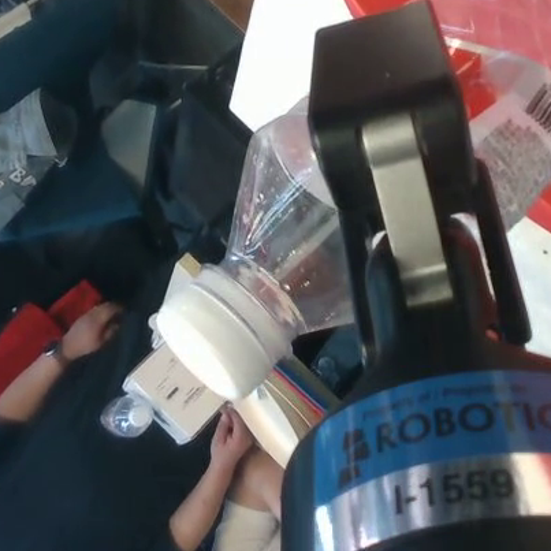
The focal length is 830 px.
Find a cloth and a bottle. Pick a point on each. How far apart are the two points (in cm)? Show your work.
Cloth: pixel (248, 533), depth ≈ 175.0 cm
Bottle: pixel (126, 417), depth ≈ 137.2 cm
Difference across the image ≈ 36.3 cm
Depth difference = 175.0 - 137.2 = 37.8 cm
Straight-line distance = sqrt(difference across the image^2 + depth difference^2) = sqrt(36.3^2 + 37.8^2) = 52.4 cm
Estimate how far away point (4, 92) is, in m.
1.829
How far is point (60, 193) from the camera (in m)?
2.003
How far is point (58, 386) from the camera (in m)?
1.774
